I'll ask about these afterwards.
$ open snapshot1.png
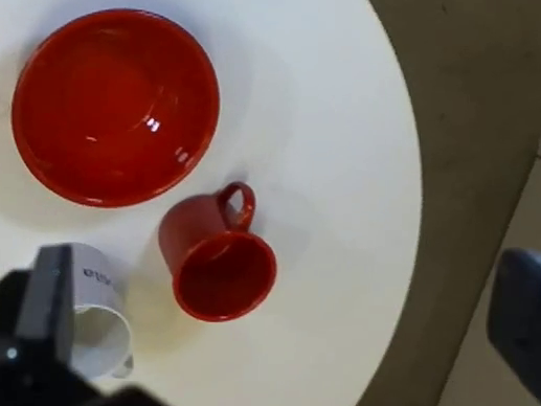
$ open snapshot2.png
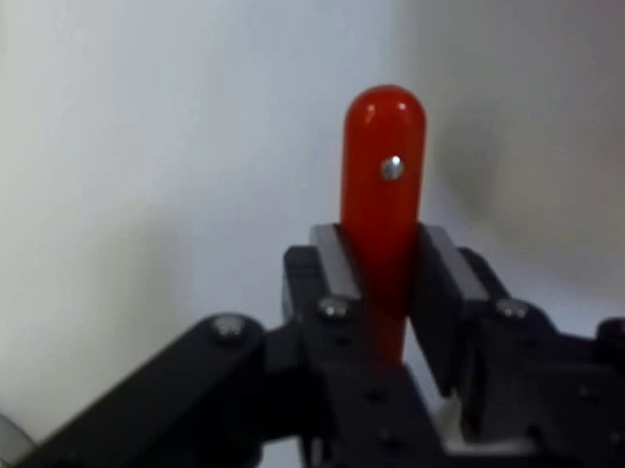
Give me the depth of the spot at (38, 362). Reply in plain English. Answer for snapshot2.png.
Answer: From the look of it, the spot at (38, 362) is 21.9 cm from the camera.
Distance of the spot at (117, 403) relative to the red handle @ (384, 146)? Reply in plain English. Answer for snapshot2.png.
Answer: Between the red handle @ (384, 146) and the spot at (117, 403), the distance is 8.0 cm.
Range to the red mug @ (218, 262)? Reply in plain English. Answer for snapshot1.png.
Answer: The range from the camera to the red mug @ (218, 262) is 67.8 cm.
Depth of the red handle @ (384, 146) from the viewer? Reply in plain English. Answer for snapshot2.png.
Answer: The red handle @ (384, 146) sits 15.6 cm from the camera.
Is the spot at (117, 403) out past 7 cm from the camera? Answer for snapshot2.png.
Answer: Yes
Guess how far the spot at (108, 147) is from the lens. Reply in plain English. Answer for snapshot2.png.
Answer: From the lens, the spot at (108, 147) is about 20.6 cm away.
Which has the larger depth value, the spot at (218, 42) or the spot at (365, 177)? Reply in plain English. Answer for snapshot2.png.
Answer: Between the spot at (218, 42) and the spot at (365, 177), the greater distance from the camera belongs to the spot at (218, 42).
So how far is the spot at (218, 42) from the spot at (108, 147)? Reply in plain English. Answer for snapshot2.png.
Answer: The estimated distance from the spot at (108, 147) to the spot at (218, 42) is 4.4 cm.
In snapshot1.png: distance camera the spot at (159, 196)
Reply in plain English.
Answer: Relative to the camera, the spot at (159, 196) sits at a depth of 62.5 cm.
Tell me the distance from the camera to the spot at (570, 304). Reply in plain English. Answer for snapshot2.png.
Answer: The spot at (570, 304) lies at roughly 23.7 cm from the camera.
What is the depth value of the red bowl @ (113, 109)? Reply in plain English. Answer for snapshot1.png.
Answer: From where the picture was taken, the red bowl @ (113, 109) is about 62.5 cm away.
